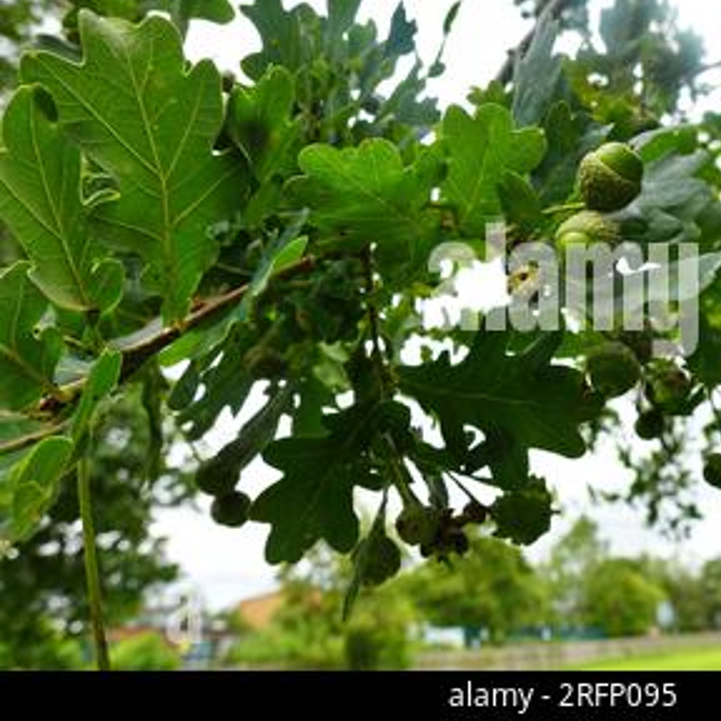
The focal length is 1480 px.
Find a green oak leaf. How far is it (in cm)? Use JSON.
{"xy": [148, 146], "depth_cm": 39.7}
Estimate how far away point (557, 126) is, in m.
0.406
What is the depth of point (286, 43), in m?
0.414
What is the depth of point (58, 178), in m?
0.395
